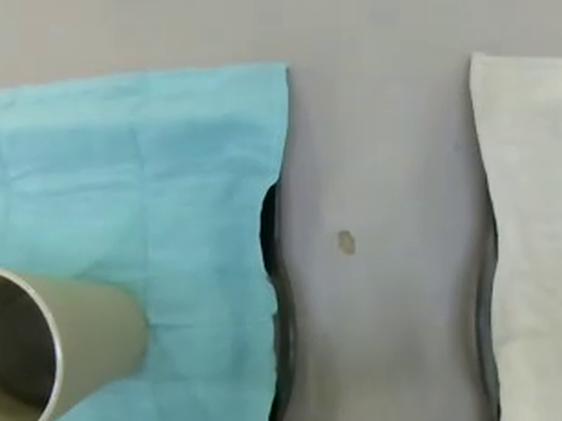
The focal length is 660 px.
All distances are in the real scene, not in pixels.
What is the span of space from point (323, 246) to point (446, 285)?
0.085 meters

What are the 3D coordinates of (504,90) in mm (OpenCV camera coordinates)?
(151, -84, 429)

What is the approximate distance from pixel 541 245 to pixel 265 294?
0.575 feet

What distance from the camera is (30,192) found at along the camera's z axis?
17.00 inches

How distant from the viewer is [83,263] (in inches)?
16.69

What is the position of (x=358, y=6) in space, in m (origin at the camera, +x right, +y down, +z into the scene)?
(0.053, -0.144, 0.449)

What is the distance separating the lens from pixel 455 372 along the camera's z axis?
42.0 cm

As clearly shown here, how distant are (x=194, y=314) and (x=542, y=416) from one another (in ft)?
0.758

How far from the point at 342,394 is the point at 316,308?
0.196ft

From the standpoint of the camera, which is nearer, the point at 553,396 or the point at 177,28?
the point at 553,396

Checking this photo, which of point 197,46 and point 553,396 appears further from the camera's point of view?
point 197,46

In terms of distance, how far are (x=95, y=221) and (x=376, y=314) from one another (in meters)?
0.195

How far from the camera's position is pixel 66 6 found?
456 millimetres

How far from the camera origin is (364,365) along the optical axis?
425 millimetres

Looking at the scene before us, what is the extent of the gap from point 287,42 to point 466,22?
0.127 m

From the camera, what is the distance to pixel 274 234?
430 millimetres

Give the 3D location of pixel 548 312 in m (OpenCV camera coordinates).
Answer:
(0.166, 0.061, 0.384)

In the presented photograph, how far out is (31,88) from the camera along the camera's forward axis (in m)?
0.446

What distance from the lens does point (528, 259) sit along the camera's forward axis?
1.287 feet

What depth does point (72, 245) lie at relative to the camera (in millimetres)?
426
